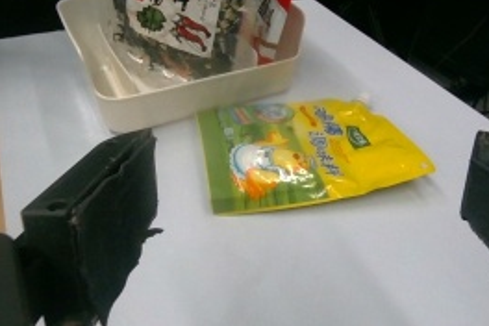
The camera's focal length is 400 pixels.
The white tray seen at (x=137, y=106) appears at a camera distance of 0.374 meters.
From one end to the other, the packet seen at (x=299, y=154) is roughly 0.197 meters.
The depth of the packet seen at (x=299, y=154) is 0.366 meters.
